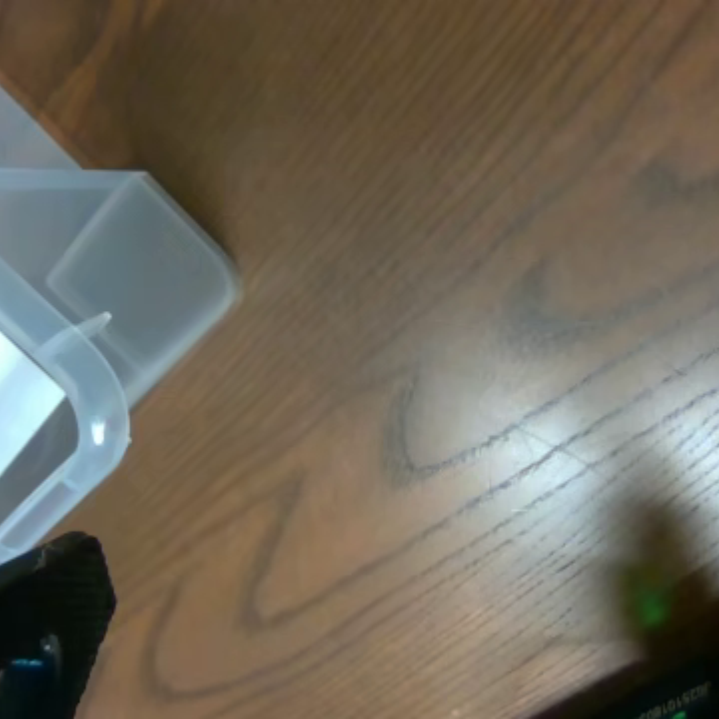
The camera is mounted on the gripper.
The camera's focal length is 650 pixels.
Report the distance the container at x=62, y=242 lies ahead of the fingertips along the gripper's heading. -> approximately 0.218 m
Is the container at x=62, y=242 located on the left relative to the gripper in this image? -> yep
